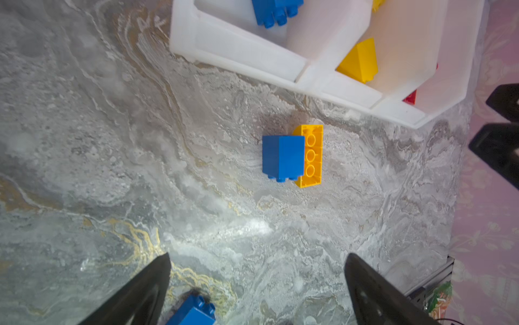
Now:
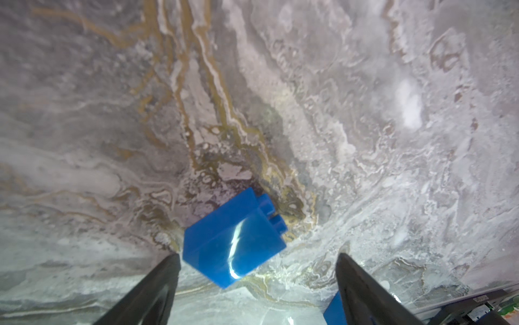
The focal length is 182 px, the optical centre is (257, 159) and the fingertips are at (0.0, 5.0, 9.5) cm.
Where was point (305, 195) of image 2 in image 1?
[223, 286]
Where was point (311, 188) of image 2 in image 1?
[225, 281]
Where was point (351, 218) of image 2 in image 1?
[258, 286]
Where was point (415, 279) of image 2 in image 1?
[333, 306]
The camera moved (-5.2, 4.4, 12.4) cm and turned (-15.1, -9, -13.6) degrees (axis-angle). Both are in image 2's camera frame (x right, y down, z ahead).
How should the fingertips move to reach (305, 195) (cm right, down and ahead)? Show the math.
Same point in image 1: (223, 286)
Lens distortion: small
With the camera's turn undone = (223, 286) rotated by (15.1, 9, 13.6) degrees = (235, 216)
Parallax in x = 235 - 305 = -70 px
Pixels from centre = 235 - 257 = -22 px
Depth = (focal length × move right - pixels from centre × move ahead) / parallax = (182 × (-5.2) - (-22) × 12.4) / (-70) = (-946.4 - (-272.8)) / (-70) = -673.6 / (-70) = 9.6 cm
Right of the camera = (x - centre x) × depth / focal length = (305 - 257) × 9.6 / 182 = 2.5 cm
Down from the camera = (y - centre y) × depth / focal length = (195 - 159) × 9.6 / 182 = 1.9 cm
Offset = (right, down, depth) - fingertips = (2.5, 1.9, 9.6) - (0.0, 5.0, 9.5) = (2.5, -3.1, 0.1) cm
Is that point where the fingertips would close? no
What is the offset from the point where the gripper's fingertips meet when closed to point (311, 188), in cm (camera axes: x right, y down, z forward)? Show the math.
Same point in image 1: (225, 281)
Lens distortion: small
With the camera's turn undone = (225, 281) rotated by (15.1, 9, 13.6) degrees = (237, 213)
Parallax in x = 237 - 311 = -74 px
Pixels from centre = 237 - 257 = -20 px
Depth = (focal length × move right - pixels from centre × move ahead) / parallax = (182 × (-5.2) - (-20) × 12.4) / (-74) = (-946.4 - (-248)) / (-74) = -698.4 / (-74) = 9.4 cm
Right of the camera = (x - centre x) × depth / focal length = (311 - 257) × 9.4 / 182 = 2.8 cm
Down from the camera = (y - centre y) × depth / focal length = (188 - 159) × 9.4 / 182 = 1.5 cm
Offset = (right, down, depth) - fingertips = (2.8, 1.5, 9.4) - (0.0, 5.0, 9.5) = (2.8, -3.5, -0.1) cm
Is that point where the fingertips would close? no
